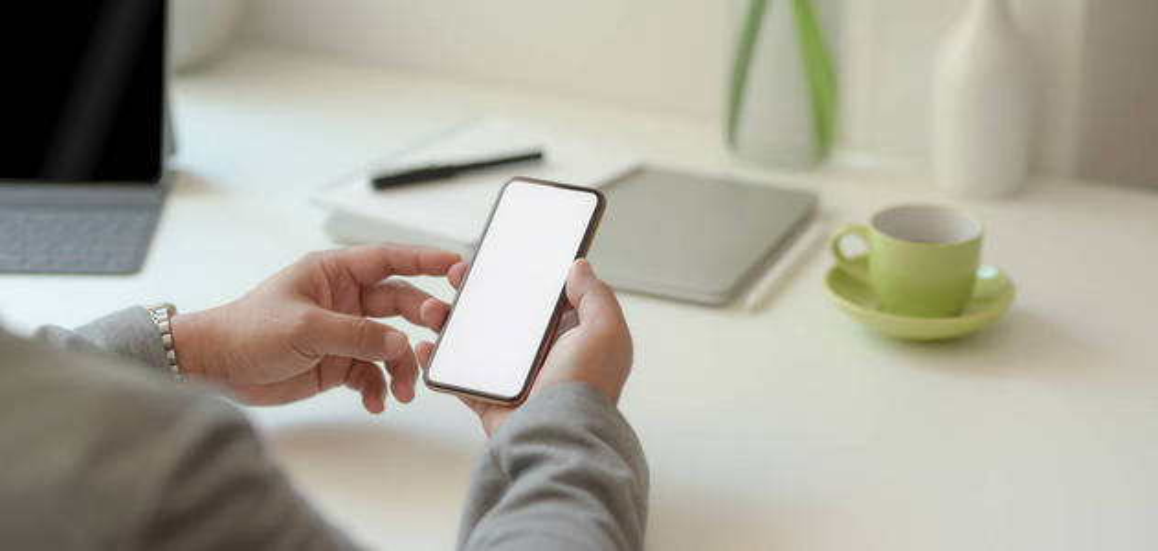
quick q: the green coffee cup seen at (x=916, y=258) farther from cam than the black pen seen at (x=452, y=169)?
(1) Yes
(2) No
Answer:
(2) No
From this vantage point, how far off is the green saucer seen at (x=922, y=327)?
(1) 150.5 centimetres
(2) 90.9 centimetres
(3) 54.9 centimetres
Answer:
(1) 150.5 centimetres
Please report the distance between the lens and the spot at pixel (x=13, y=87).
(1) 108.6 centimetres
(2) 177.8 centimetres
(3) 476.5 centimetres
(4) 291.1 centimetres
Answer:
(2) 177.8 centimetres
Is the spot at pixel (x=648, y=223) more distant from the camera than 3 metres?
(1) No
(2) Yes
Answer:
(1) No
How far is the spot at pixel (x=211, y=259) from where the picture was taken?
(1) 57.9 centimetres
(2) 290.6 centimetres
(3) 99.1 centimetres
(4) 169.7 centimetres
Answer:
(4) 169.7 centimetres
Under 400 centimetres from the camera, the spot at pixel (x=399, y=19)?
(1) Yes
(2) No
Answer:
(1) Yes
